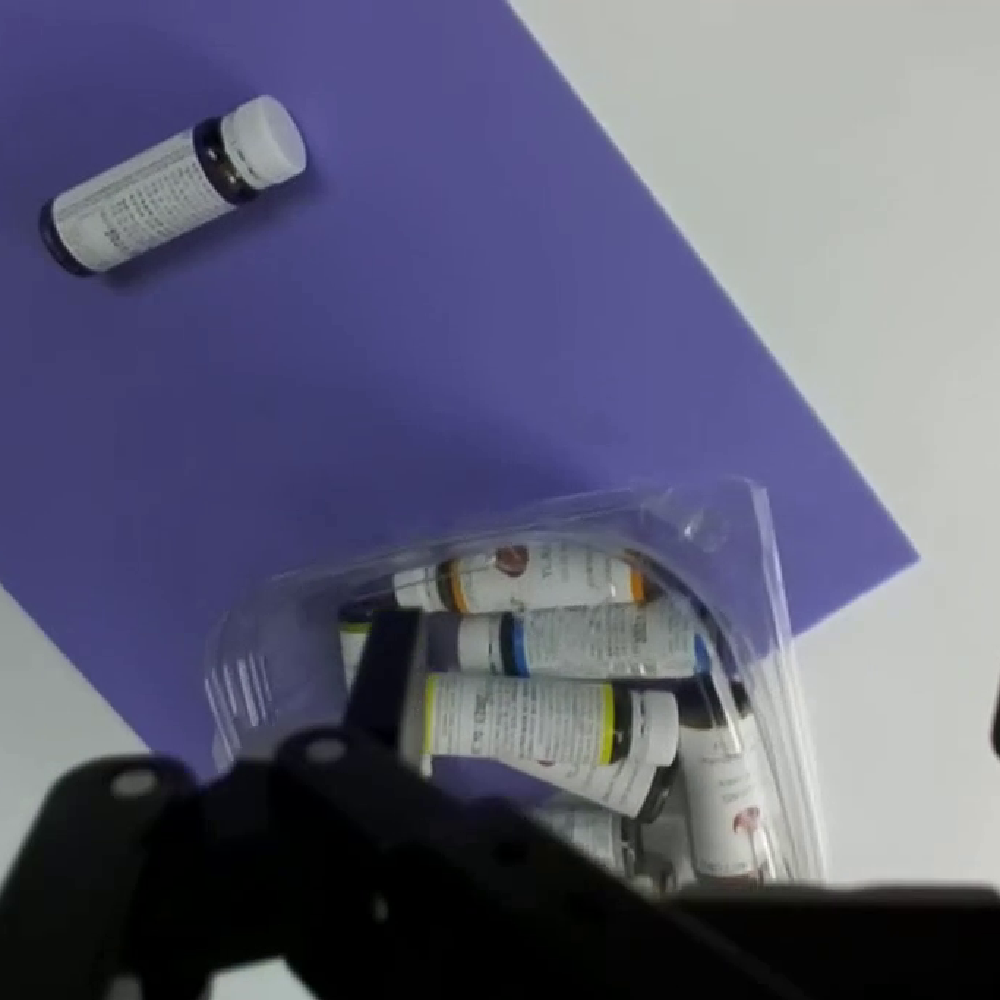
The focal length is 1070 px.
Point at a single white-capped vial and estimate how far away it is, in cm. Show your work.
Location: (154, 196)
Edge pixels: (50, 250), (297, 126)
Span in the image = √((297 - 50)² + (250 - 126)²) = 276 px
Actual span ≈ 8.1 cm
Distance = focal length · actual span / span in the image = 1070 · 8.1 / 276 = 31.4 cm
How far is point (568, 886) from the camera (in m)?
0.088
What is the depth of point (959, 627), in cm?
31.8
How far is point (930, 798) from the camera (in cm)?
33.8
